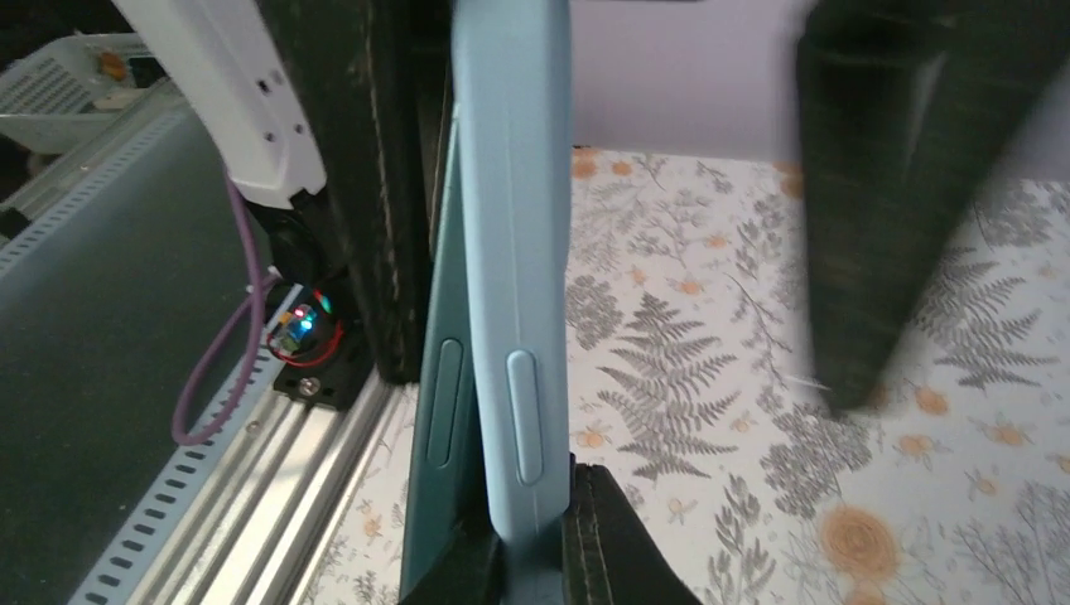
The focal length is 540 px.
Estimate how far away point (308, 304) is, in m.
0.458
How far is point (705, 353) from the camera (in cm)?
40.7
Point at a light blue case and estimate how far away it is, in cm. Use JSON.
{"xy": [510, 32], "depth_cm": 5.4}
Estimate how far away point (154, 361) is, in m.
0.467
